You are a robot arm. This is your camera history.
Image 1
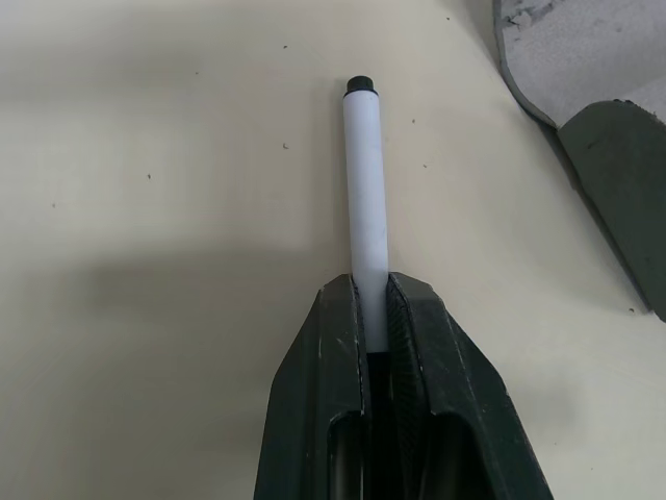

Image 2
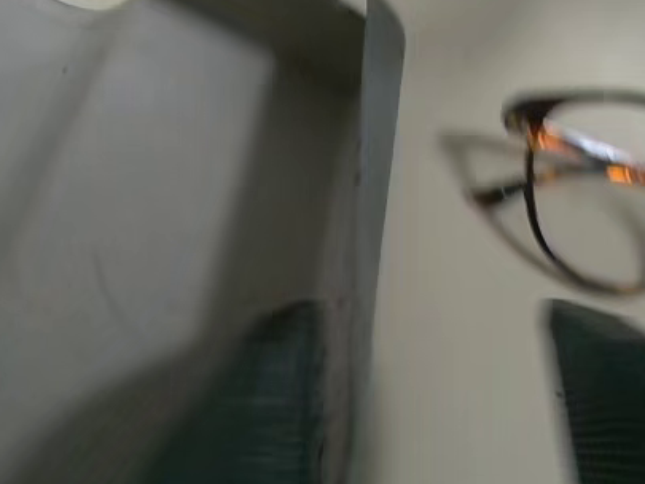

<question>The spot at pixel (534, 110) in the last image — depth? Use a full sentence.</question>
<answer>The range from the camera to the spot at pixel (534, 110) in the last image is 17.3 cm.</answer>
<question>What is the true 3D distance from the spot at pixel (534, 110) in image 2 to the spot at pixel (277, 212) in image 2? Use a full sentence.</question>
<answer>The actual distance between the spot at pixel (534, 110) in image 2 and the spot at pixel (277, 212) in image 2 is close to 8.3 cm.</answer>
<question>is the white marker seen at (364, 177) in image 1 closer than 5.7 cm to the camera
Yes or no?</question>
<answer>No</answer>
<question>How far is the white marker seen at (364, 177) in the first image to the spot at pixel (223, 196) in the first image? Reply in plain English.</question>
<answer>Straight-line distance, the white marker seen at (364, 177) in the first image to the spot at pixel (223, 196) in the first image: 3.8 cm.</answer>
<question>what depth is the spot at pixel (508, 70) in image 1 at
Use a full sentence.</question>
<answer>The distance between the lens and the spot at pixel (508, 70) in image 1 is 12.4 cm.</answer>
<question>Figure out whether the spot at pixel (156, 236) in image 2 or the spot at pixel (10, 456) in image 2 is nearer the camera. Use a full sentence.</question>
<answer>Weighing the spot at pixel (10, 456) in image 2 against the spot at pixel (156, 236) in image 2 for camera distance, the nearer is the spot at pixel (10, 456) in image 2.</answer>
